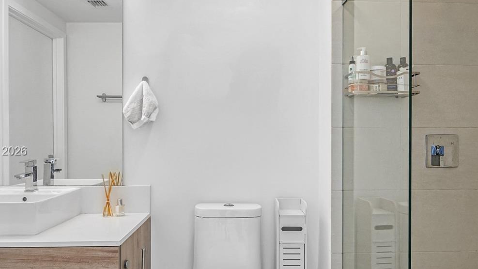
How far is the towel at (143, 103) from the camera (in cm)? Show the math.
Edges: (136, 85), (154, 120)
Real span ≈ 21.2 cm
Span in pixels = √((154 - 136)² + (120 - 85)²) = 39 px
Focal length ≈ 320 px
Depth = focal length × real span / span in pixels = 320 × 21.2 / 39 = 173.9 cm
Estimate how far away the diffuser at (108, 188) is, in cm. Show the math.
Edges: (111, 171), (111, 216)
Real span ≈ 23.6 cm
Span in pixels = 216 - 171 = 45 px
Depth = focal length × real span / span in pixels = 320 × 23.6 / 45 = 167.8 cm
